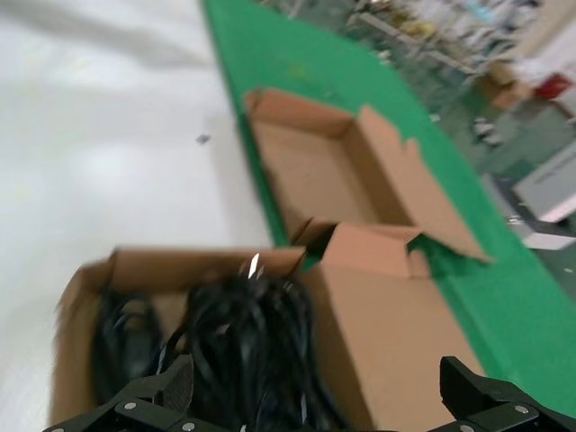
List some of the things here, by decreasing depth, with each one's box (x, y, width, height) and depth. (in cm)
1. red object: [536, 73, 37, 27]; 572.9 cm
2. brown cardboard box: [476, 76, 58, 35]; 487.3 cm
3. open cardboard box: [476, 60, 59, 50]; 485.2 cm
4. open cardboard box: [246, 89, 244, 172]; 55.8 cm
5. open cardboard box: [50, 224, 431, 207]; 35.7 cm
6. brown cardboard box: [50, 248, 254, 176]; 29.3 cm
7. black cable bundle: [163, 275, 186, 157]; 26.4 cm
8. black cable bundle: [92, 289, 71, 115]; 25.6 cm

